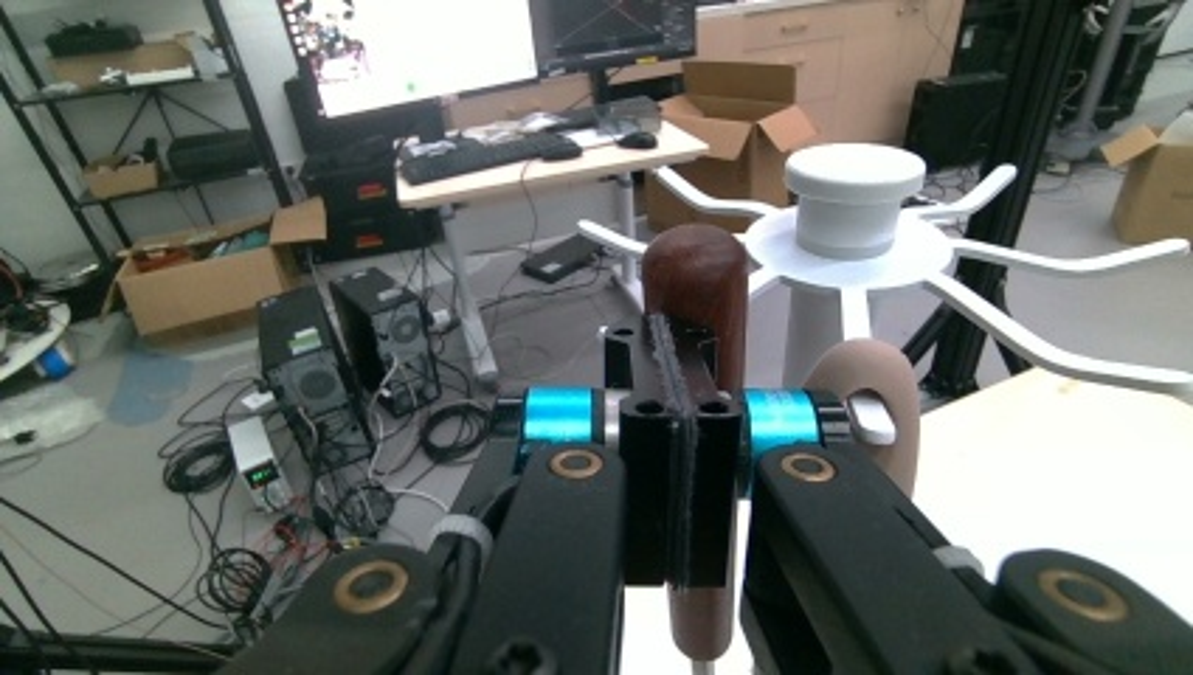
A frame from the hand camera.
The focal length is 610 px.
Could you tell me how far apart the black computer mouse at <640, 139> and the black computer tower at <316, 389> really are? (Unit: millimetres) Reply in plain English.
They're about 1042 mm apart.
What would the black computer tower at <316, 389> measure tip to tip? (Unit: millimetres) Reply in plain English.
About 508 mm.
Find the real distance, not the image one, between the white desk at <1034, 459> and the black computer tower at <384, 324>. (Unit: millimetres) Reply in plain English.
Best guess: 1419 mm.
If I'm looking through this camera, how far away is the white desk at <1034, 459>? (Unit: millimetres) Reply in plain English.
Looks like 613 mm.
